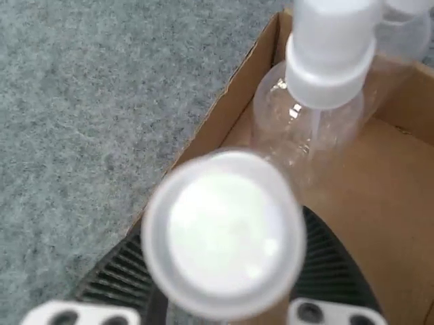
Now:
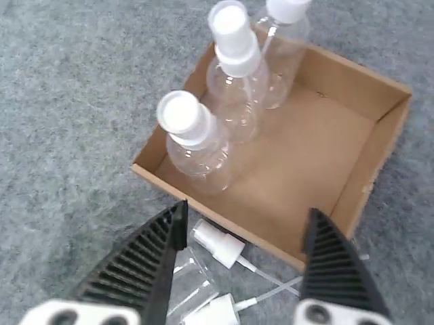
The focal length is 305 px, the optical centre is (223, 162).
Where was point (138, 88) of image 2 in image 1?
[145, 112]
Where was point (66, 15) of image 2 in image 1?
[57, 16]
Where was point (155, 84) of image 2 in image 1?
[168, 107]
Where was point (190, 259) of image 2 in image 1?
out of view
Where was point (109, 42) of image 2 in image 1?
[110, 50]
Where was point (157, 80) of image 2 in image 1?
[171, 103]
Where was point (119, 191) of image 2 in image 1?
hidden
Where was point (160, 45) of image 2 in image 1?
[176, 56]
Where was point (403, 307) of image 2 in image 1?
out of view
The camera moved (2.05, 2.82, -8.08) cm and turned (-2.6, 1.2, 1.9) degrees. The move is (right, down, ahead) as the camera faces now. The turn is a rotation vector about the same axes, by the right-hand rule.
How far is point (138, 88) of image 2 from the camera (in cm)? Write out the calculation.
Match in image 1: (145, 112)
Lens distortion: small
Corrected for the turn = (145, 112) rotated by (2.6, -1.2, -1.9) degrees = (136, 100)
Shift in y = 100 - 88 = 12 px
Pixels from centre = 100 - 162 = -62 px
Depth = (focal length * move down - pixels from centre * move ahead) / shift = (305 * 2.82 - (-62) * (-8.08)) / 12 = (860.1 - 500.96) / 12 = 359.14 / 12 = 29.9 cm
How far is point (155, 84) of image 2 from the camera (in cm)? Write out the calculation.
Match in image 1: (168, 107)
Lens distortion: small
Corrected for the turn = (168, 107) rotated by (2.6, -1.2, -1.9) degrees = (159, 94)
Shift in y = 94 - 84 = 10 px
Pixels from centre = 94 - 162 = -68 px
Depth = (focal length * move down - pixels from centre * move ahead) / shift = (305 * 2.82 - (-68) * (-8.08)) / 10 = (860.1 - 549.44) / 10 = 310.66 / 10 = 31.1 cm
